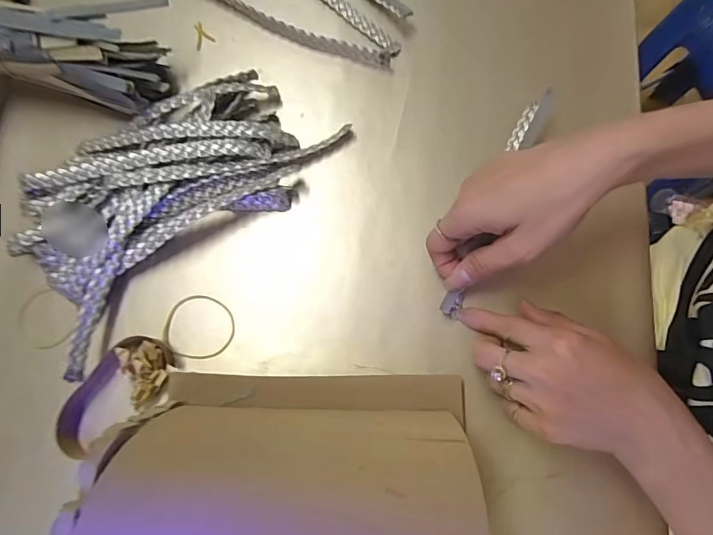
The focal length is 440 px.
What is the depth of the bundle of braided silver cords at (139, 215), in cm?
33.3
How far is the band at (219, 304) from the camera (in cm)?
32.5
